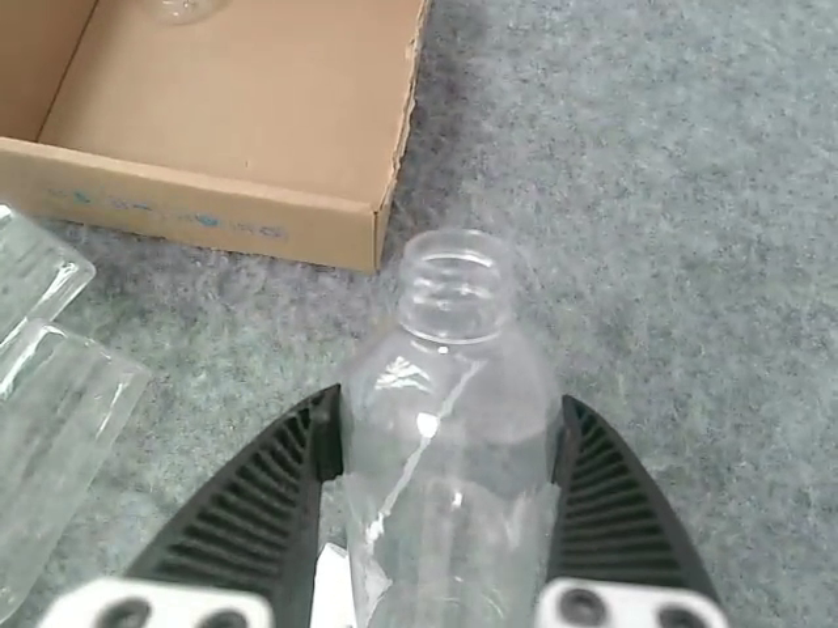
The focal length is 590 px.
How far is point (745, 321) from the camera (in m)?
0.25
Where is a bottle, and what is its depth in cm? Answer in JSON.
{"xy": [449, 421], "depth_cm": 12.2}
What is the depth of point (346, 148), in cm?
26.2
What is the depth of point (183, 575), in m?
0.08
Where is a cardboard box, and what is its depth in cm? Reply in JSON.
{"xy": [245, 130], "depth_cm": 26.3}
